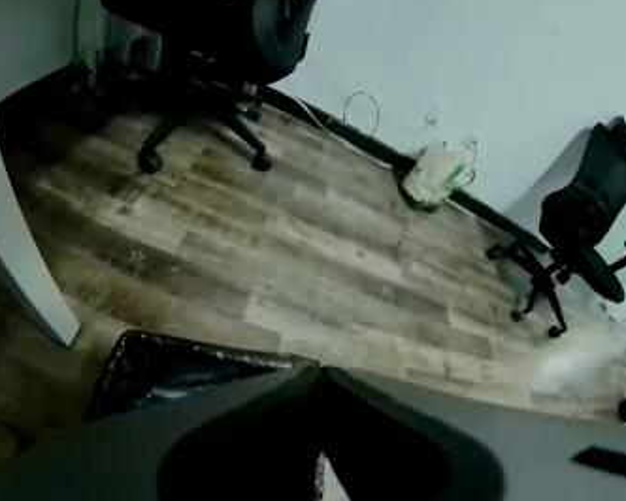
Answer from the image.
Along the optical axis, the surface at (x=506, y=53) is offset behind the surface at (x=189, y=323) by 359 mm.
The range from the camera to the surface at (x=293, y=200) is 1003 mm.
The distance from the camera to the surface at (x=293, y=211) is 972 mm.
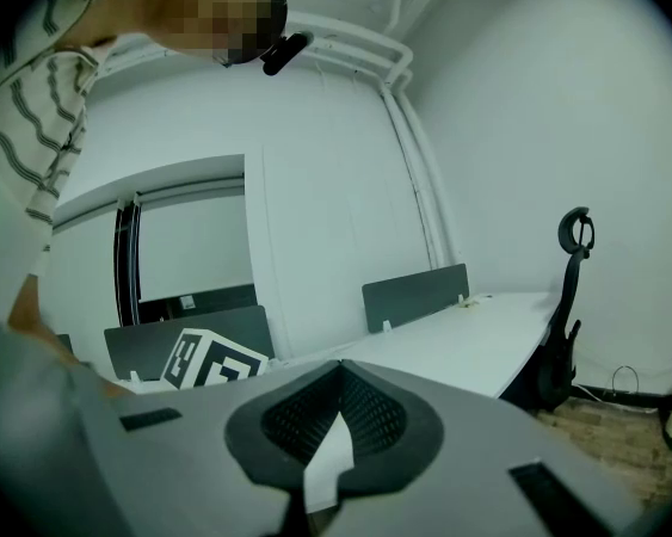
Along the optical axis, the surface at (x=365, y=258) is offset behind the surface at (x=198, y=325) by 387 mm.
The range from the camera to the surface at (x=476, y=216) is 1021 mm.
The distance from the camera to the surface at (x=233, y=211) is 940 mm.
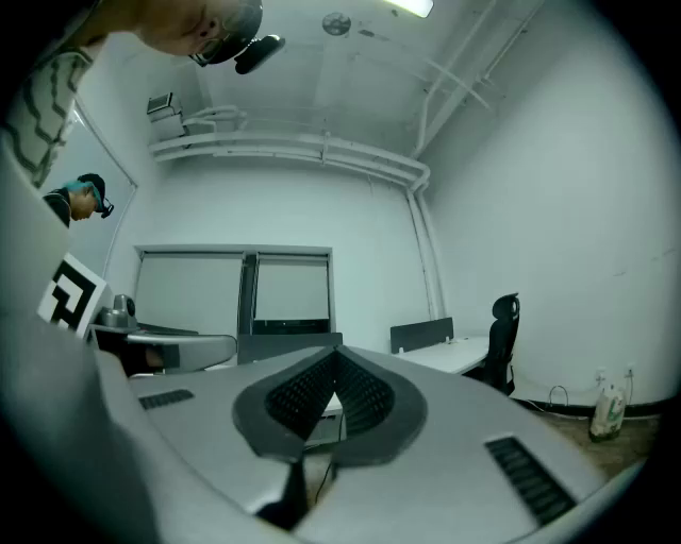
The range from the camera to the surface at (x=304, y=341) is 1140 mm.
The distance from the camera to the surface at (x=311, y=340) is 1153 mm.
